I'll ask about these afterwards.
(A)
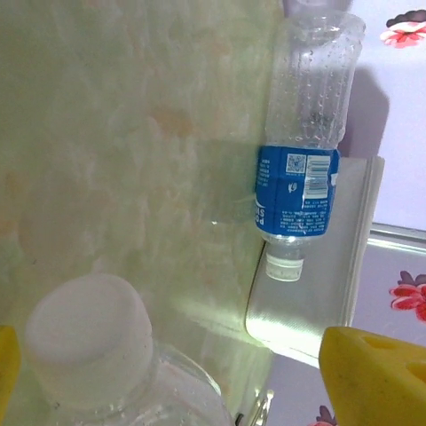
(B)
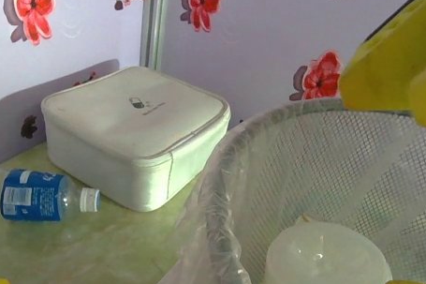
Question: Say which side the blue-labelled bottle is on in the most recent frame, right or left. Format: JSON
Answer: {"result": "left"}

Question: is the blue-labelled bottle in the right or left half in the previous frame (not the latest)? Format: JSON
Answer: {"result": "right"}

